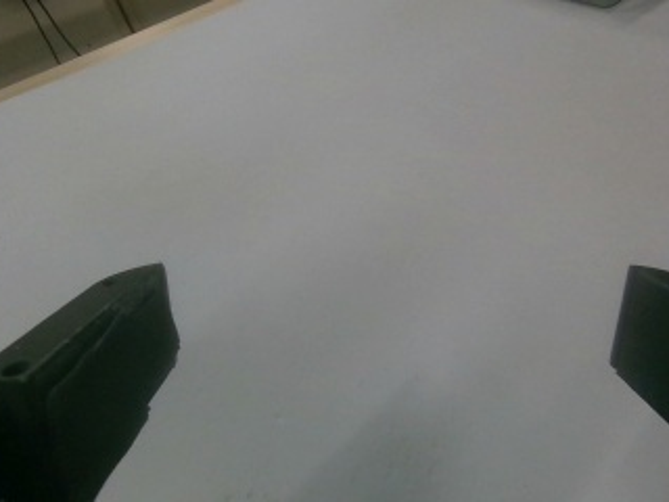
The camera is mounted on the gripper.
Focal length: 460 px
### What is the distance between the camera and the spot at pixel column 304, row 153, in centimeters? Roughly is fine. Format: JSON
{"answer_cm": 25}

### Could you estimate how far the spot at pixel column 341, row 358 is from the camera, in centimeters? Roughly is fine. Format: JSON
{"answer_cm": 17}

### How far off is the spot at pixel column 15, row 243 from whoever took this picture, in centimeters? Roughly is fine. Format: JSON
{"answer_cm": 24}

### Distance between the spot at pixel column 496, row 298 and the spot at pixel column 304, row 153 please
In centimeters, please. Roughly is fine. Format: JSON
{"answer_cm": 13}

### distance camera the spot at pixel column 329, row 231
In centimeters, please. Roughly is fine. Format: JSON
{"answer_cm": 21}

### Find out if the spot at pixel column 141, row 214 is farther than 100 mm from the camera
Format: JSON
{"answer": true}

